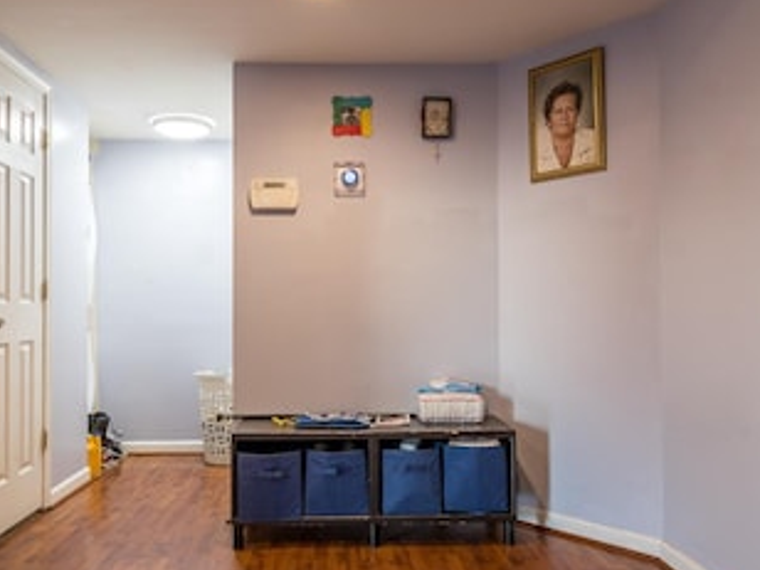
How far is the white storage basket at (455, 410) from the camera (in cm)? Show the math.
Opposite edges: (417, 408), (486, 408)
Real size ≈ 30.8 cm
Size in pixels = 486 − 417 = 69 px
Focal length ≈ 710 px
Depth = focal length × real size / size in pixels = 710 × 30.8 / 69 = 316.9 cm
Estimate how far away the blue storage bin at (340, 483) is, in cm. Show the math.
Opposite edges: (336, 449), (336, 517)
Real size ≈ 28.4 cm
Size in pixels = 517 − 449 = 68 px
Depth = focal length × real size / size in pixels = 710 × 28.4 / 68 = 296.5 cm
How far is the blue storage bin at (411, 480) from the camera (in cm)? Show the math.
Opposite edges: (408, 445), (408, 516)
Real size ≈ 29.9 cm
Size in pixels = 516 − 445 = 71 px
Depth = focal length × real size / size in pixels = 710 × 29.9 / 71 = 299.0 cm
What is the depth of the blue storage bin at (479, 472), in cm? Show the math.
Opposite edges: (475, 438), (475, 514)
Real size ≈ 32.2 cm
Size in pixels = 514 − 438 = 76 px
Depth = focal length × real size / size in pixels = 710 × 32.2 / 76 = 300.8 cm
